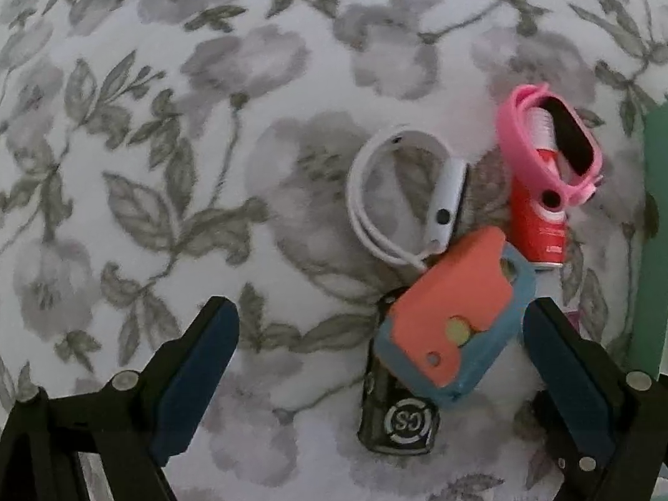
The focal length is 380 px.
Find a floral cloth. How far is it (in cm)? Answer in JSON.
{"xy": [135, 101], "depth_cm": 17.7}
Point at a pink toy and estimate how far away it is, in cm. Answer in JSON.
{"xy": [575, 143], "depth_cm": 16.6}
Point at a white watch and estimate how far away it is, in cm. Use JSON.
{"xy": [447, 194], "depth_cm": 14.1}
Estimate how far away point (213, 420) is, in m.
0.145
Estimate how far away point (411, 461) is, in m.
0.146
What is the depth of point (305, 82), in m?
0.183
